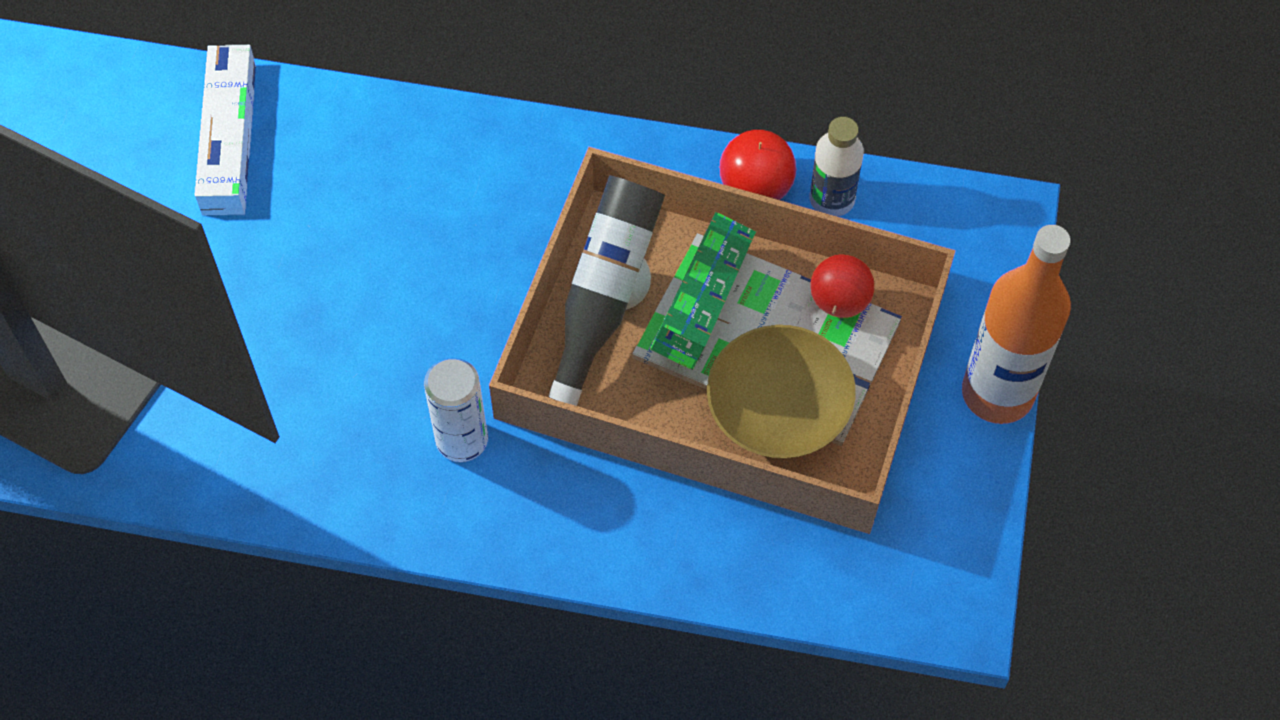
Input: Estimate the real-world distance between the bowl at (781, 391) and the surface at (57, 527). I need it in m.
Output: Around 1.14 meters.
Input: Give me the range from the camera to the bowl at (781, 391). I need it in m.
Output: Around 2.02 meters.
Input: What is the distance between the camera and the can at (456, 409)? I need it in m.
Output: Around 1.89 meters.
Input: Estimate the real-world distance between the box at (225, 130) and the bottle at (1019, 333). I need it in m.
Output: Around 0.88 meters.
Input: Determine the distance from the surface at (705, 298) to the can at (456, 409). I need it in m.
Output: Around 0.28 meters.
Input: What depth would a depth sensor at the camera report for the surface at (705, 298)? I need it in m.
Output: Around 1.98 meters.
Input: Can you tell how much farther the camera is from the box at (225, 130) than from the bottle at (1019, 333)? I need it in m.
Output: Around 0.28 meters.
